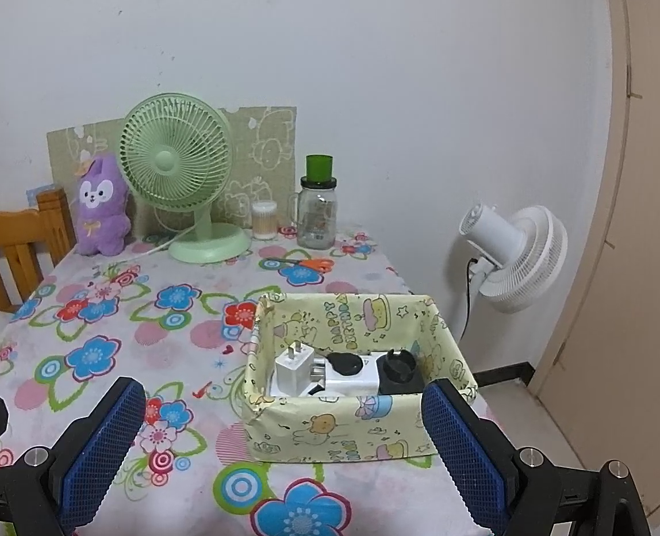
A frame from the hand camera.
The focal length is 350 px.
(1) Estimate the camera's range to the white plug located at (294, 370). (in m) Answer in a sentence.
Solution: The camera is separated from the white plug located at (294, 370) by 0.345 metres.
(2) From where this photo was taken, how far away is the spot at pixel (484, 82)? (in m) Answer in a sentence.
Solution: Along the camera's viewing axis, the spot at pixel (484, 82) is 0.768 metres out.
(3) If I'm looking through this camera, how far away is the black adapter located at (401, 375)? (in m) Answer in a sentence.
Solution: By my estimate, the black adapter located at (401, 375) is 0.355 metres from the camera.
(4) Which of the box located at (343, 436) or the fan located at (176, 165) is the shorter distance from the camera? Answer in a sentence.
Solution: Of the box located at (343, 436) and the fan located at (176, 165), the shallower in depth is the box.
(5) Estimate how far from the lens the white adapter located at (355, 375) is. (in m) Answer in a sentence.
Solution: The white adapter located at (355, 375) lies at roughly 0.351 metres from the camera.
